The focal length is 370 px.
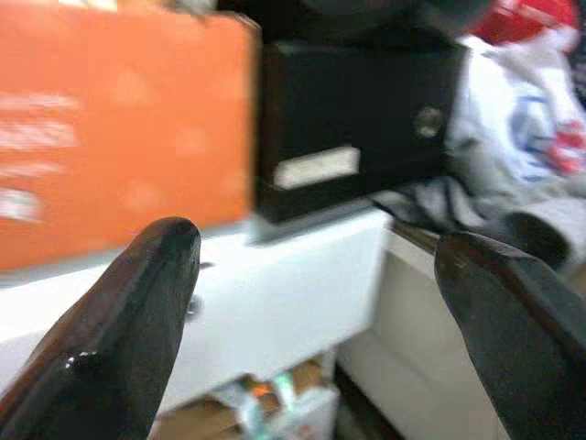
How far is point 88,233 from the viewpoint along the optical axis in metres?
0.228

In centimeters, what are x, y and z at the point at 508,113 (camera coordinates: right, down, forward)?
(24.2, -12.2, 42.5)

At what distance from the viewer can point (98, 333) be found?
56mm

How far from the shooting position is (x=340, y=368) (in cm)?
48.5

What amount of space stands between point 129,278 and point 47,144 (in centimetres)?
17.3

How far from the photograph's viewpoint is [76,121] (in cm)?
20.0

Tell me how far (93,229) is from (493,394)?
0.228 m

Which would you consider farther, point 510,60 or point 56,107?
point 510,60

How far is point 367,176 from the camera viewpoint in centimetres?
32.8

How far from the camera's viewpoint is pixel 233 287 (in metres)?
0.298

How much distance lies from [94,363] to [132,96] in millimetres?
190

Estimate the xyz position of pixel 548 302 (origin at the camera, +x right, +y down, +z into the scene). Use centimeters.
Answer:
(4.3, 1.4, 6.3)

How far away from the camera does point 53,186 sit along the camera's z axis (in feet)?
0.678

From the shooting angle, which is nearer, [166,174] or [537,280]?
[537,280]

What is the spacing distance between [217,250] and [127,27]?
15.5 cm

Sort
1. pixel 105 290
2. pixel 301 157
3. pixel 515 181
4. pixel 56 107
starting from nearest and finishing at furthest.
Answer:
pixel 105 290
pixel 56 107
pixel 301 157
pixel 515 181

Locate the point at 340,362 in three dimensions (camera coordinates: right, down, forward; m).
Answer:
(0.056, 0.184, 0.482)

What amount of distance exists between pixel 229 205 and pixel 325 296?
0.152 metres

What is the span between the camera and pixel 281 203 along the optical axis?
0.927 feet

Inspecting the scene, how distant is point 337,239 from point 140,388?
285mm

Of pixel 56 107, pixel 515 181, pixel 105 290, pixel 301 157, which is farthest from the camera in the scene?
pixel 515 181

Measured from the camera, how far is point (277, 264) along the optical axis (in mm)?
318
